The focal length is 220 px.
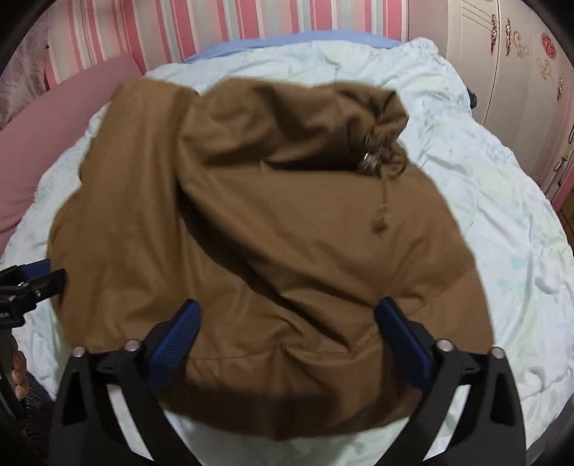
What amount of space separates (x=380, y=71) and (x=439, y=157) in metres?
0.585

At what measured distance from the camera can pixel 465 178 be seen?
13.29 inches

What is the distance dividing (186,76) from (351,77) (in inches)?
29.08

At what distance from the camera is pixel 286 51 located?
752 mm

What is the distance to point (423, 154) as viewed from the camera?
394 millimetres

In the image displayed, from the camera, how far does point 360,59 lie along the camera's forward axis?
2.332 ft

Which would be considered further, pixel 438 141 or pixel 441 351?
pixel 438 141

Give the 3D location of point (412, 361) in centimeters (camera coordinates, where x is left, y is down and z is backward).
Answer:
(-5.1, 4.9, -6.8)

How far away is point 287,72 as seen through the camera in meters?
0.724

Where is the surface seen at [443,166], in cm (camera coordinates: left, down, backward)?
(-34.2, -15.4, -37.4)

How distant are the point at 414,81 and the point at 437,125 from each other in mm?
347

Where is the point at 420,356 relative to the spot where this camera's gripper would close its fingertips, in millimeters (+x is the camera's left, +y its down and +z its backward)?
(-50, 8, 65)

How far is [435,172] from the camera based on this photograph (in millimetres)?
361

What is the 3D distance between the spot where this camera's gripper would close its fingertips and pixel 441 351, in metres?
0.090

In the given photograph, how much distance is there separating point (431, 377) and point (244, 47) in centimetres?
133.1

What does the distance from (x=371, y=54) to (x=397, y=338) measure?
3.762 feet

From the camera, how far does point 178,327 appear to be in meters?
0.081

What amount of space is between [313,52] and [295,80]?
0.802 ft

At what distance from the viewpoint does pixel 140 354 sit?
60 millimetres

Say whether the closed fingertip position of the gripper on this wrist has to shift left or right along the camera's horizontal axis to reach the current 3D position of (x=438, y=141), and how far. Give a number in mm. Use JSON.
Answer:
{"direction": "right", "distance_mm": 389}

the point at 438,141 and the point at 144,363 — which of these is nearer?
the point at 144,363

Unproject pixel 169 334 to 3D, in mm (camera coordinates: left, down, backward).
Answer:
(46, 39, -76)

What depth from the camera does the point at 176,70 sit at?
2.618 feet
